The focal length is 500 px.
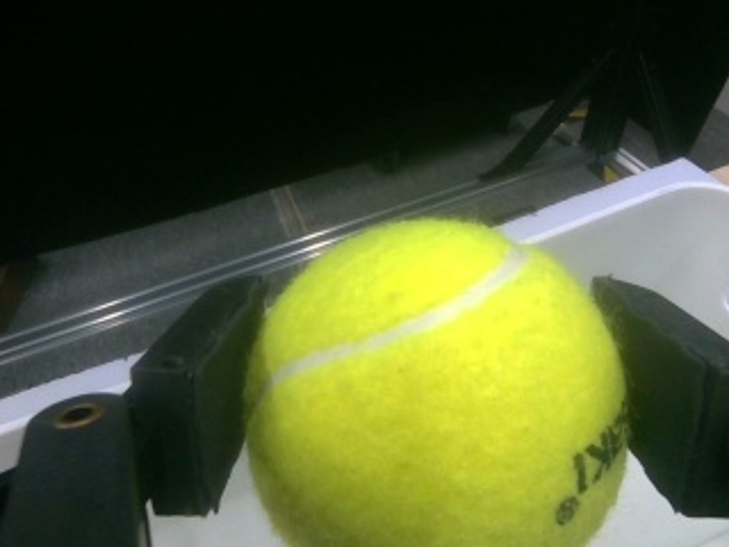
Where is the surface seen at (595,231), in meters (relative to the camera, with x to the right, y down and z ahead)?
(0.081, -0.015, 0.171)

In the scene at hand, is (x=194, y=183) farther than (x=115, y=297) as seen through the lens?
No

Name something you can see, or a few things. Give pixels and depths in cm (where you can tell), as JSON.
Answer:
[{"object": "tennis ball", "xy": [436, 379]}, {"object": "white bin", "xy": [700, 242], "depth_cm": 18.5}]

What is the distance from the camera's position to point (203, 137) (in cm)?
94.2

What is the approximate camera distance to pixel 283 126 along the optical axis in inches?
39.10

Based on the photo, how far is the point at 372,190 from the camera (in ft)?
4.564

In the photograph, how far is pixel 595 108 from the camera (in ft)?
4.365

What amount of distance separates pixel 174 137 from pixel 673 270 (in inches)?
35.38

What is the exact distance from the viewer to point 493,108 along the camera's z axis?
121.2 centimetres

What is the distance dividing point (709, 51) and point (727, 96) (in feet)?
2.488

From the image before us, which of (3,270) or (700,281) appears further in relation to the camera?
(3,270)

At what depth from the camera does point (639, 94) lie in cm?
124.6

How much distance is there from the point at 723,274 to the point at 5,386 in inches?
48.24

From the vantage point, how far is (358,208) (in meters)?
1.346

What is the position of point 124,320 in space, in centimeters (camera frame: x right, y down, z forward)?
(-53.1, 10.4, 111.0)

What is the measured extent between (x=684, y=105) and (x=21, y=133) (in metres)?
1.408

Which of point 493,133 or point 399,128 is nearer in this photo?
point 399,128

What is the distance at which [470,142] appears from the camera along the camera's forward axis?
1.514 m
